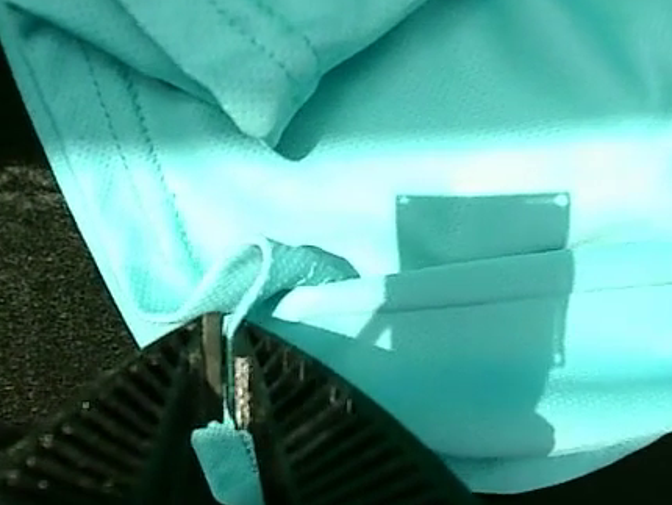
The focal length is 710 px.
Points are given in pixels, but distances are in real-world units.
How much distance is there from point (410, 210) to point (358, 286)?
1.9cm

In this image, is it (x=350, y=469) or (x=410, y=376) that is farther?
(x=410, y=376)

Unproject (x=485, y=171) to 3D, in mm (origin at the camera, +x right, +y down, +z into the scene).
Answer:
(30, -16, 147)

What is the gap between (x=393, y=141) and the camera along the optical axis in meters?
0.144

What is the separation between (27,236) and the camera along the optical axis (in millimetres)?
155

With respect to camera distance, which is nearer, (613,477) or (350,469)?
(350,469)

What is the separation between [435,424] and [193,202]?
7.2 centimetres

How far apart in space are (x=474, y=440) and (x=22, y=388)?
10.8 centimetres

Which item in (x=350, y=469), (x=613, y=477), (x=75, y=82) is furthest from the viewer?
(x=613, y=477)

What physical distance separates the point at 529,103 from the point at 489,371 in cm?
5.7

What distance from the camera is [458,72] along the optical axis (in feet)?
0.461

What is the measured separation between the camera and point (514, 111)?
0.143m

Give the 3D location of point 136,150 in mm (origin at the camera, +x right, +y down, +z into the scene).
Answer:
(-40, -20, 138)

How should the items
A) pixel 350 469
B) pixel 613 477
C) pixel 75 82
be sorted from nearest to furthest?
pixel 350 469
pixel 75 82
pixel 613 477

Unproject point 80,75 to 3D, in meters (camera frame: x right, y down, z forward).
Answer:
(-0.049, -0.034, 0.134)

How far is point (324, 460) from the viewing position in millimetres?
96

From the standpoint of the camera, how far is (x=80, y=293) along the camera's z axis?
0.161 m

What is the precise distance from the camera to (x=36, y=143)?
14.6cm

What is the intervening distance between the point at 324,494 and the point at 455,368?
72 millimetres

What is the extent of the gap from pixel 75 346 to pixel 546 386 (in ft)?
0.357

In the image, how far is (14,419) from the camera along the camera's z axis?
175 mm

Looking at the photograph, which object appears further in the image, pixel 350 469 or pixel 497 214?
pixel 497 214

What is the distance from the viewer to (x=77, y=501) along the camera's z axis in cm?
8.6
